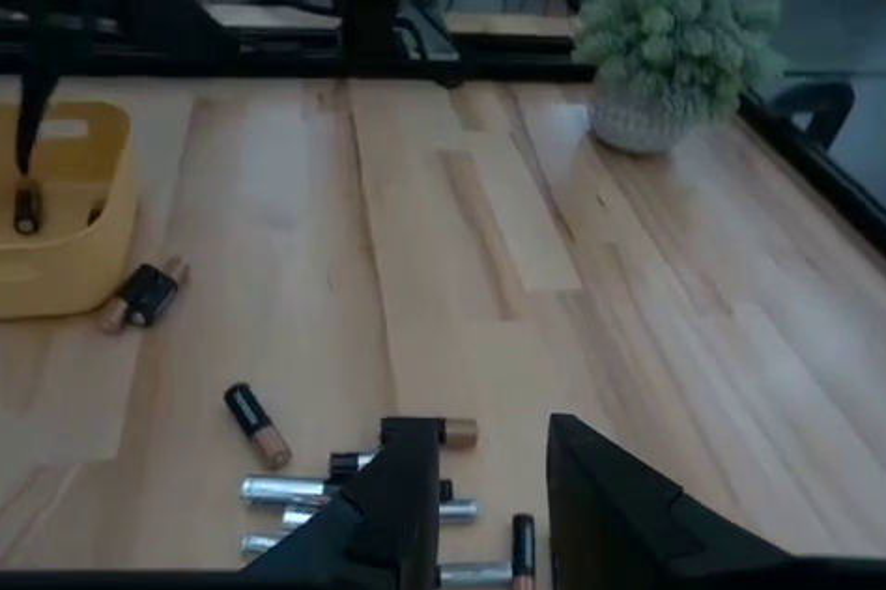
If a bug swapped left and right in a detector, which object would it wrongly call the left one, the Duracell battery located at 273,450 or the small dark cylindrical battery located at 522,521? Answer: the small dark cylindrical battery
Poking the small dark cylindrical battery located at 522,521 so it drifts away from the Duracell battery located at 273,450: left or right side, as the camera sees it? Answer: left
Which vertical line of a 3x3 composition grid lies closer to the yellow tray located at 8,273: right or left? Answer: left
